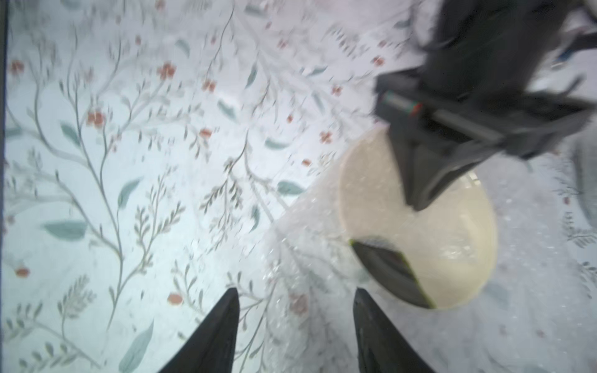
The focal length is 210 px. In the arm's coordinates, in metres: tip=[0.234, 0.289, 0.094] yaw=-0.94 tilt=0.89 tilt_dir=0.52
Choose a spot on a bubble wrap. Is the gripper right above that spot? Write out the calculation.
Bubble wrap: pixel (525, 328)
Where the gripper would land: (283, 293)
Offset right in the image ≈ 0.216 m
Offset up in the image ≈ -0.025 m
Image right, in the arm's axes = (cos(yaw), sin(yaw)) = (cos(-0.94), sin(-0.94)) = (0.590, -0.808)
Image up, in the arm's axes = (-sin(yaw), cos(yaw)) = (0.808, 0.590)
Move = offset right · image right + offset up · image up = 0.216 · (0.590, -0.808) + (-0.025) · (0.808, 0.590) = (0.107, -0.189) m
Target = tip + move = (0.234, 0.289) + (0.107, -0.189) = (0.341, 0.100) m
Distance to move = √(0.107² + (-0.189)²) = 0.217 m
Lined up (within 0.02 m)? 0.217 ≥ 0.02, so no
